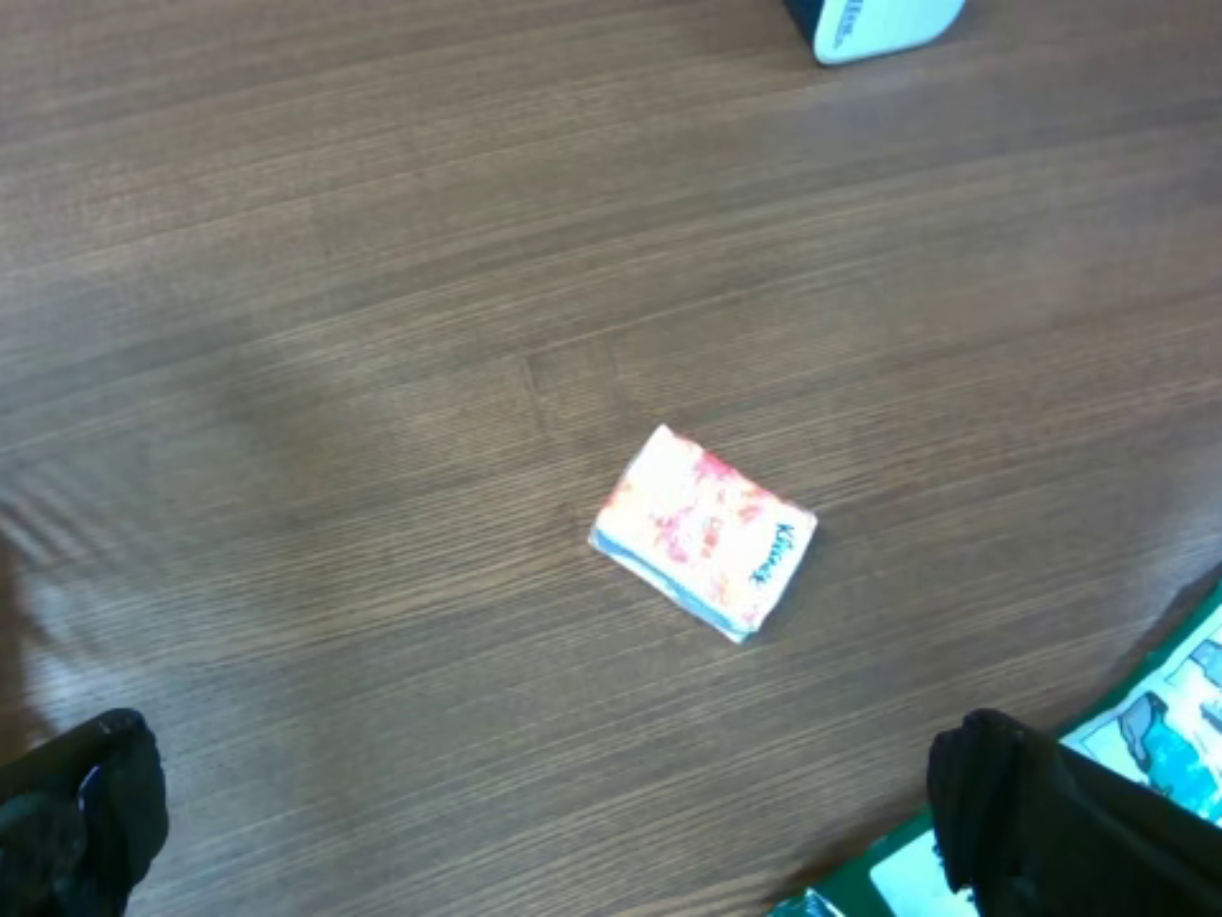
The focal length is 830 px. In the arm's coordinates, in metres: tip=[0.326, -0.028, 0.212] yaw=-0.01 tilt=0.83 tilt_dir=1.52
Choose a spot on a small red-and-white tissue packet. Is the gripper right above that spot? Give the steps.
Small red-and-white tissue packet: pixel (696, 531)
Spot straight below the gripper: (527, 773)
Offset right in the image: about 0.062 m
Offset up in the image: about 0.087 m
Image right, in the arm's axes = (cos(yaw), sin(yaw)) = (cos(-0.01), sin(-0.01)) = (1.000, -0.010)
Image up, in the arm's axes = (-sin(yaw), cos(yaw)) = (0.010, 1.000)
Move = offset right * image right + offset up * image up = 0.062 * (1.000, -0.010) + 0.087 * (0.010, 1.000) = (0.063, 0.086) m
Target = tip + move = (0.326, -0.028) + (0.063, 0.086) = (0.389, 0.058) m
Length of the move = sqrt(0.063^2 + 0.086^2) = 0.107 m
Lined up (within 0.02 m)? 0.107 >= 0.02, so no
